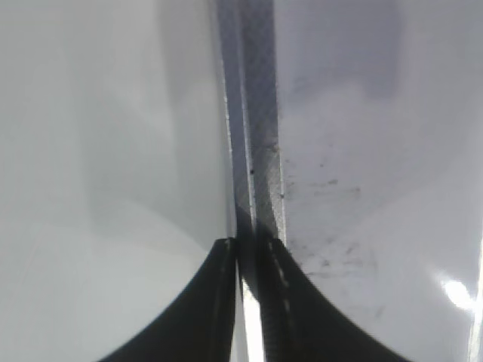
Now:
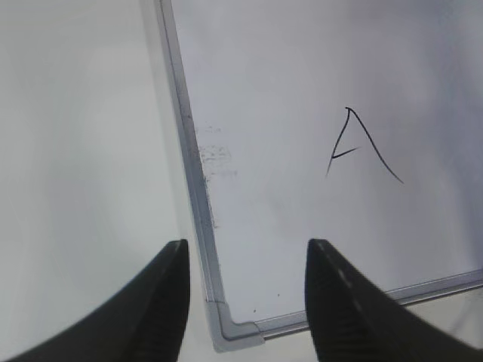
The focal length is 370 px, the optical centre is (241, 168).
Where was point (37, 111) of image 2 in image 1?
out of view
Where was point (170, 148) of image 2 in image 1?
[204, 229]
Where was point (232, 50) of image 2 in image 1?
out of view
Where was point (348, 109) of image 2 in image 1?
out of view
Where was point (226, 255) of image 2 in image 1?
out of view
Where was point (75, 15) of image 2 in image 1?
out of view
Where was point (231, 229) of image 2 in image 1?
out of view
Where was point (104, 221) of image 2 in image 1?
out of view
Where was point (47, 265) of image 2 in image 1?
out of view
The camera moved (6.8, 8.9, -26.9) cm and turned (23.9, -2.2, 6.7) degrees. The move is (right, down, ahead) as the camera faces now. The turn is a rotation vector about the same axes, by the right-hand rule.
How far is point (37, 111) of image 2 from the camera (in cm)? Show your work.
In image 1: out of view, so can't triangulate
Depth ~ 36.3 cm
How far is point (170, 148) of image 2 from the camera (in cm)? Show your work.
In image 1: (204, 229)
Lens distortion: small
With the camera's turn undone = (204, 229) rotated by (-23.9, 2.2, -6.7) degrees = (232, 414)
Shift in y = 414 - 148 = 266 px
Pixels from centre = 414 - 168 = 246 px
Depth = (focal length * move down - pixels from centre * move ahead) / shift = (370 * 8.9 - 246 * (-26.9)) / 266 = (3293 - (-6617.4)) / 266 = 9910.4 / 266 = 37.3 cm
